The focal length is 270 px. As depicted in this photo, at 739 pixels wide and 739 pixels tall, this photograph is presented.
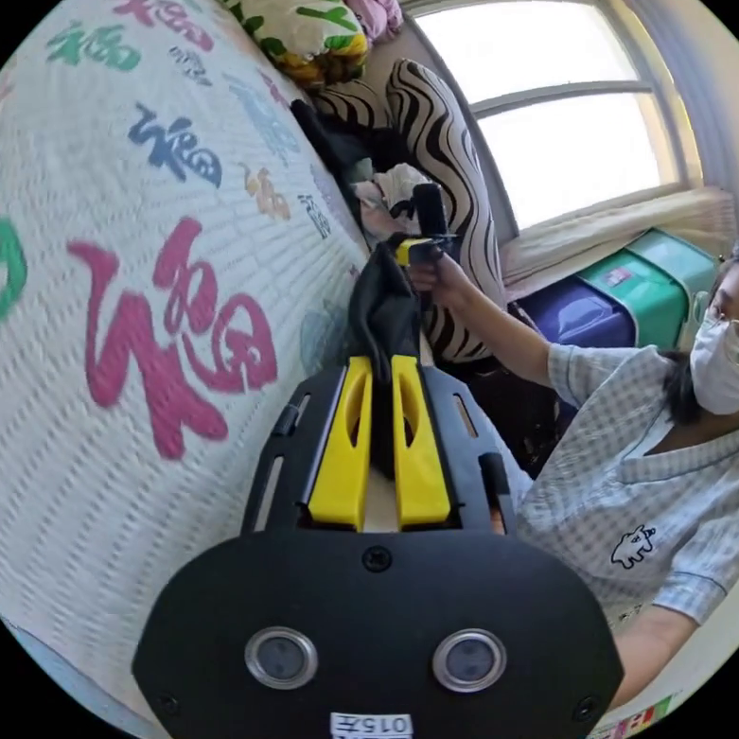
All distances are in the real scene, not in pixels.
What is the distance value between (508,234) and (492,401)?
2.908 ft

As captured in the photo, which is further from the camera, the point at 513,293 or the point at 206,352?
the point at 513,293

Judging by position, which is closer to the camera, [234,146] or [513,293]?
[234,146]

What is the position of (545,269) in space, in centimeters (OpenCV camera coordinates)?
(83.0, -46.5, 102.9)

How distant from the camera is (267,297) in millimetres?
193

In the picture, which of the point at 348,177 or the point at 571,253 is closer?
the point at 348,177

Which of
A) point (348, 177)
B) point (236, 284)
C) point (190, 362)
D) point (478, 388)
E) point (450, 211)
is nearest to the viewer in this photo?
point (190, 362)

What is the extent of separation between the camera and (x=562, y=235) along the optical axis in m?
0.983

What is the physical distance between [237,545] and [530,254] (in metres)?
1.385

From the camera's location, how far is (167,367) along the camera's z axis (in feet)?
0.354

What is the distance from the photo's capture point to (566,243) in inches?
37.35

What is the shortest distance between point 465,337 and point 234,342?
27.02 inches

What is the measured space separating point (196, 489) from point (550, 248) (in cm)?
142.1

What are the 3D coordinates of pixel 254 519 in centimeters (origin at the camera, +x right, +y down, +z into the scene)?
(-3.2, 4.1, 6.3)

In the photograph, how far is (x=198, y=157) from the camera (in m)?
0.144

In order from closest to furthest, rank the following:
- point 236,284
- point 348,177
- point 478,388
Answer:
point 236,284
point 348,177
point 478,388

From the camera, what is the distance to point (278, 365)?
18.3 cm

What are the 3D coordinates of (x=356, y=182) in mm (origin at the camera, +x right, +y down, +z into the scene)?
(-36, -434, 526)

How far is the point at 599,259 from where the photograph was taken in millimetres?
879

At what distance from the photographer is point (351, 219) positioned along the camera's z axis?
20.09 inches

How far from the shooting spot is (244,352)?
15.8 centimetres

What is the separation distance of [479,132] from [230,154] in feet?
4.450

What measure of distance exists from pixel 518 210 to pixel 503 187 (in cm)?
23.6
